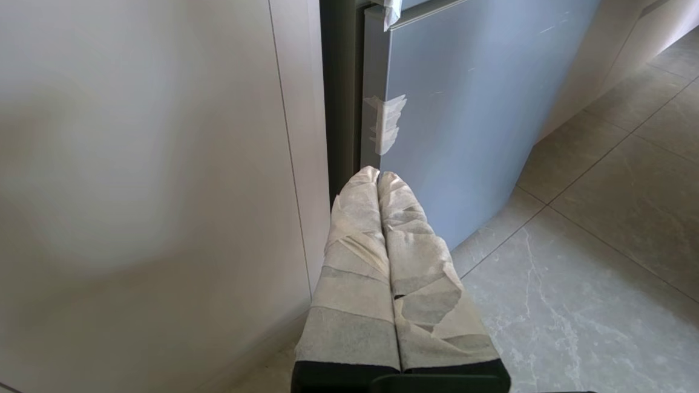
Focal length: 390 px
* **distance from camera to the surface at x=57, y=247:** 41 centimetres
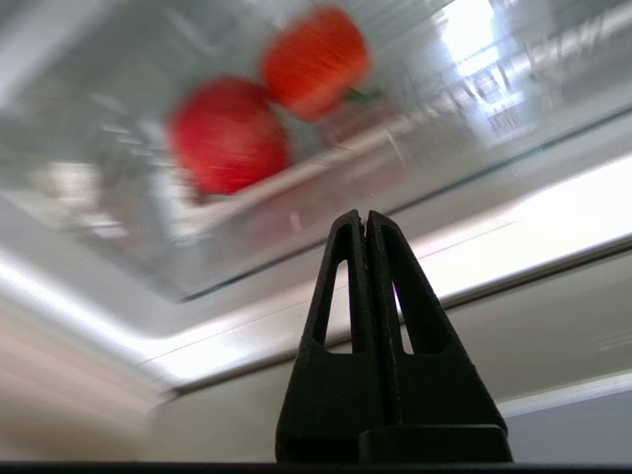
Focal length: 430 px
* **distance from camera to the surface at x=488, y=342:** 22 centimetres
